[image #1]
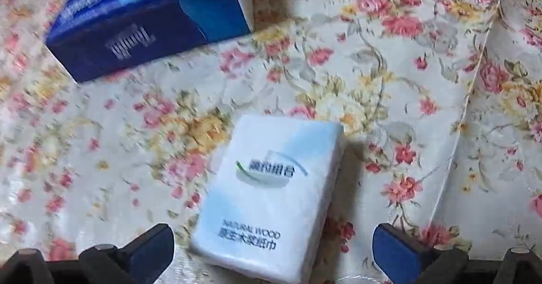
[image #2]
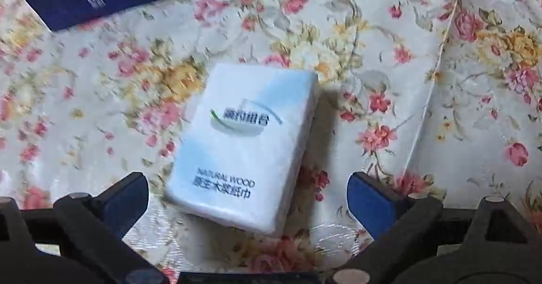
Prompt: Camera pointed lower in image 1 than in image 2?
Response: no

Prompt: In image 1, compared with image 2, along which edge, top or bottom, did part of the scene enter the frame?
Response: top

